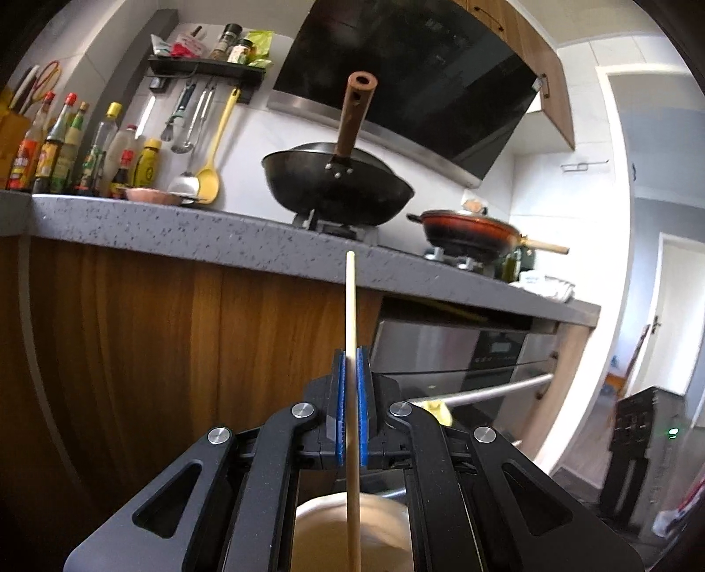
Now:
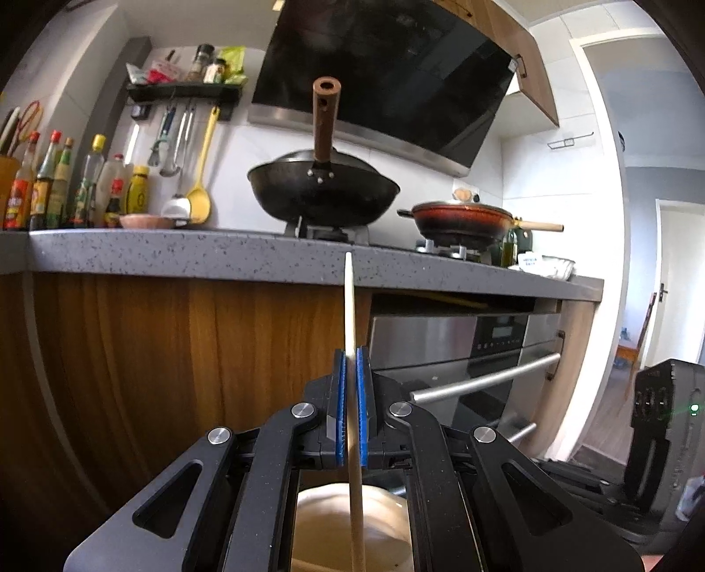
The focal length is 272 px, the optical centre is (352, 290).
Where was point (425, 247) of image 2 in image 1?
[434, 254]
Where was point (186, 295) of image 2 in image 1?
[192, 278]
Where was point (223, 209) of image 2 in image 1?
[231, 193]
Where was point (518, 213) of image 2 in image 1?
[525, 231]
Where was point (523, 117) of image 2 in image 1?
[540, 136]
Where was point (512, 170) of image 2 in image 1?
[523, 187]
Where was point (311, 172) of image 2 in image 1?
[329, 165]
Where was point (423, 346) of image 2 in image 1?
[423, 354]
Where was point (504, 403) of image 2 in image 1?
[493, 418]
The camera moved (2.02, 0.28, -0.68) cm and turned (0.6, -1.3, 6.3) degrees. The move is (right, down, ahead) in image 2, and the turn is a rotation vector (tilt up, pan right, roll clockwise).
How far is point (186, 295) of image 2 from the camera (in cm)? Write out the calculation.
Match in image 1: (192, 278)
Lens distortion: too large to triangulate
Depth by eye ≈ 24.5 cm
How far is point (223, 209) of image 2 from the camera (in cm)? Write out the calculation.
Match in image 1: (231, 193)
Lens distortion: too large to triangulate
Depth by eye ≈ 72.9 cm
